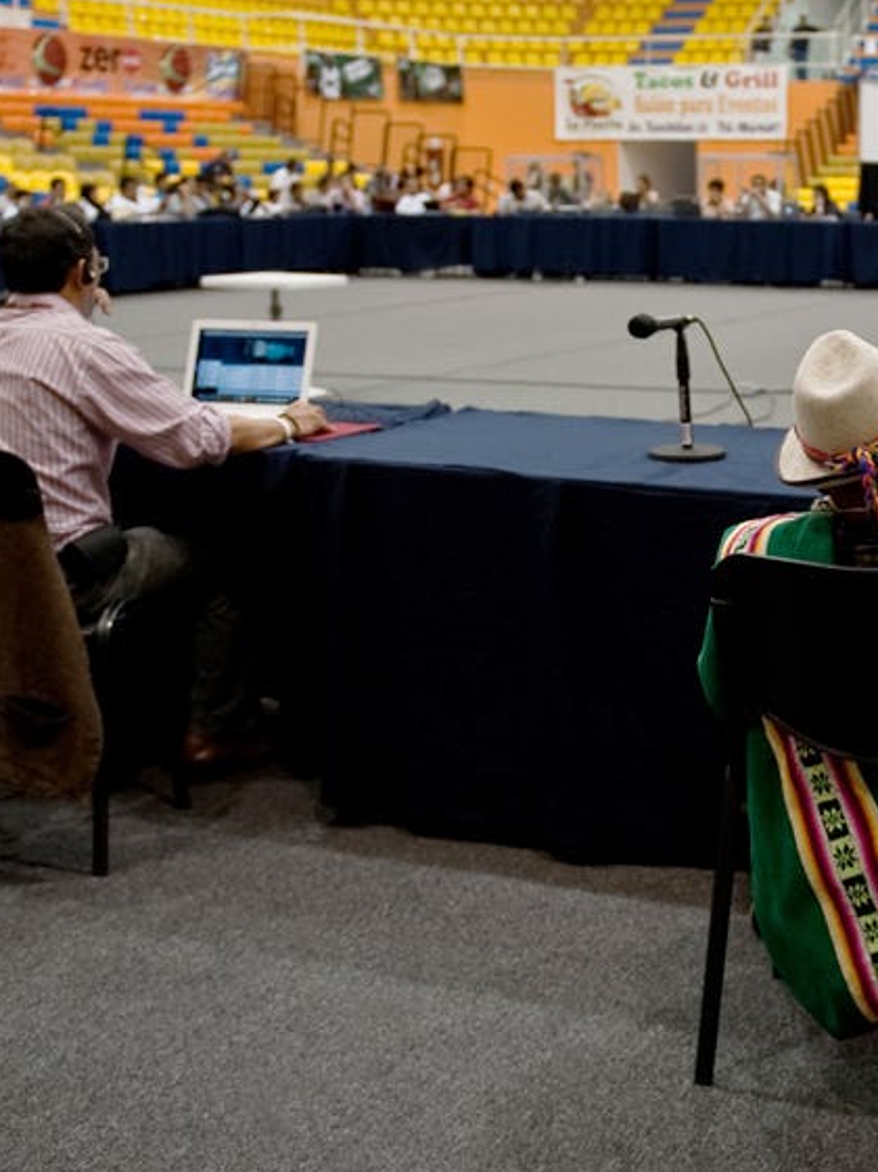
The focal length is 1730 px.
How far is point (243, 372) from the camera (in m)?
4.359
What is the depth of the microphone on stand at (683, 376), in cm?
362.3
